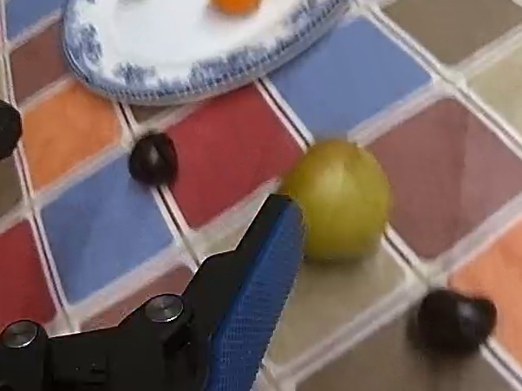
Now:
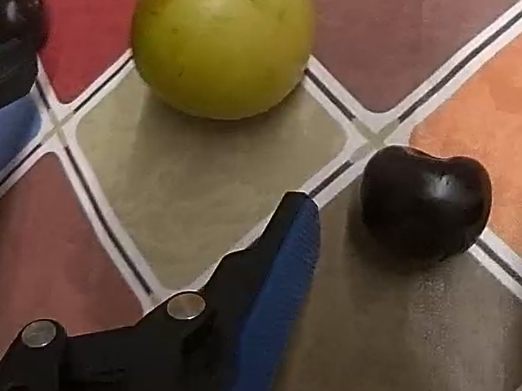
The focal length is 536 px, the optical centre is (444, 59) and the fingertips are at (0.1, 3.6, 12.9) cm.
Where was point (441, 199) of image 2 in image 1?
[465, 318]
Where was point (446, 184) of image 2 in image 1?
[469, 308]
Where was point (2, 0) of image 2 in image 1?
[145, 147]
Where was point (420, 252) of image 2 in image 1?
[448, 350]
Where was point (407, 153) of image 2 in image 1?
[446, 291]
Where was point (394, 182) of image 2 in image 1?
[436, 308]
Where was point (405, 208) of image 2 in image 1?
[442, 323]
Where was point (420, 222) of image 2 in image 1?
[450, 331]
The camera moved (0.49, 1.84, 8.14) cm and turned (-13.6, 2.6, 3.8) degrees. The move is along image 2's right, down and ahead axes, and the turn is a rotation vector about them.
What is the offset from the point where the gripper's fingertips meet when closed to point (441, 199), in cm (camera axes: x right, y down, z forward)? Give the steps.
Same point in image 1: (465, 318)
Lens distortion: too large to triangulate
Depth ~ 11.0 cm
Right of the camera = (x - centre x) * depth / focal length = (441 - 444) * 11.0 / 536 = -0.1 cm
Down from the camera = (y - centre y) * depth / focal length = (199 - 59) * 11.0 / 536 = 2.9 cm
Offset = (right, down, depth) - fingertips = (-0.1, 2.9, 11.0) - (0.1, 3.6, 12.9) = (-0.2, -0.7, -1.9) cm
Between the fingers? maybe
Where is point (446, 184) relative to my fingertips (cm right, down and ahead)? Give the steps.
Same point in image 1: (469, 308)
Lens distortion: too large to triangulate
Depth ~ 11.1 cm
Right of the camera = (x - centre x) * depth / focal length = (446 - 444) * 11.1 / 536 = 0.0 cm
Down from the camera = (y - centre y) * depth / focal length = (184 - 59) * 11.1 / 536 = 2.6 cm
Offset = (right, down, depth) - fingertips = (0.0, 2.6, 11.1) - (0.1, 3.6, 12.9) = (-0.1, -1.0, -1.8) cm
Between the fingers? maybe
